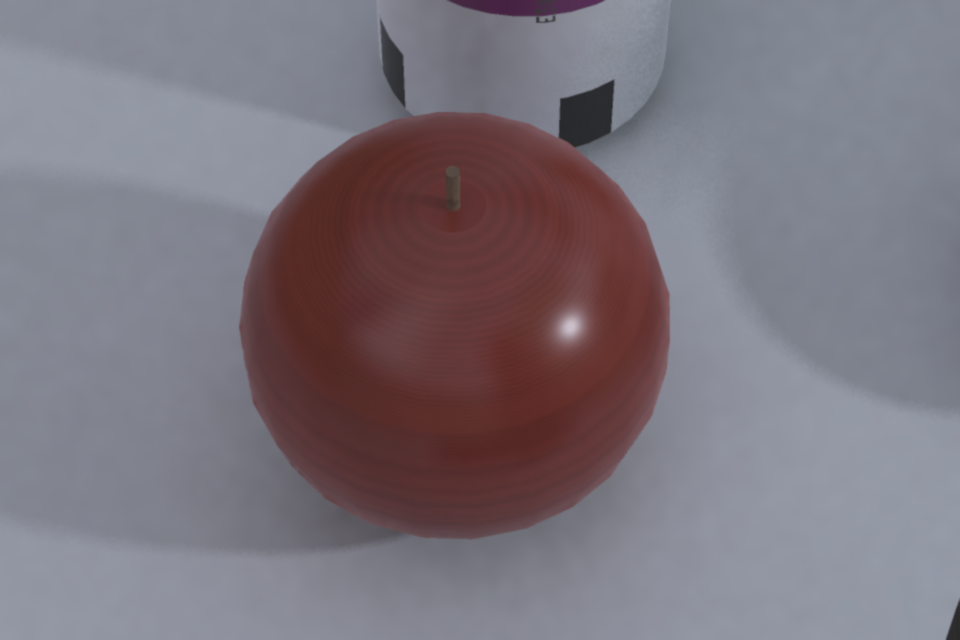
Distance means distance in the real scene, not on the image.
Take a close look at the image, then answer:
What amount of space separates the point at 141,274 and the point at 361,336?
107 millimetres

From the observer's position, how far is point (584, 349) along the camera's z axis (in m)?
0.44

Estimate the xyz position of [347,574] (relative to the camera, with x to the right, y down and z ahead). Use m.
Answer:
(-0.027, 0.051, 0.490)

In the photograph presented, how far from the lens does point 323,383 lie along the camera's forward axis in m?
0.45

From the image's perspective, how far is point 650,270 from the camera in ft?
1.52

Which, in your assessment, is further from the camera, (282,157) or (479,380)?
(282,157)

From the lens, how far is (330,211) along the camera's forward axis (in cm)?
45.2

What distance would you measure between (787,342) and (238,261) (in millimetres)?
121

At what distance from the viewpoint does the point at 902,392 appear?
515 mm

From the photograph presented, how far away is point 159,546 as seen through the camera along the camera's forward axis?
49.4 cm

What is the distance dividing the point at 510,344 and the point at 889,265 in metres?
0.13

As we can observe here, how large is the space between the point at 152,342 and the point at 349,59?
0.09 metres

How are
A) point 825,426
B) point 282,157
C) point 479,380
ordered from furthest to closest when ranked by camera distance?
point 282,157, point 825,426, point 479,380

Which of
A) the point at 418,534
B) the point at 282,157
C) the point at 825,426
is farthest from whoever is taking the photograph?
the point at 282,157

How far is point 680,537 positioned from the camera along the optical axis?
1.624ft

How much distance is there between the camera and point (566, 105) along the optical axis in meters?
0.53

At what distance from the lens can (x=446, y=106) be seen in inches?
21.15

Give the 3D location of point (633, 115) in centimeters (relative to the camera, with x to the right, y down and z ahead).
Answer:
(3.5, -4.6, 55.0)

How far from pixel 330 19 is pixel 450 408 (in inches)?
6.47

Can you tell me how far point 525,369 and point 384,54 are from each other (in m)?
0.13

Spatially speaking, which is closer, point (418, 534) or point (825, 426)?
point (418, 534)

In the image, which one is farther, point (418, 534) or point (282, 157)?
point (282, 157)

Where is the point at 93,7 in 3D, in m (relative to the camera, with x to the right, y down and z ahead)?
(-0.092, -0.074, 0.577)
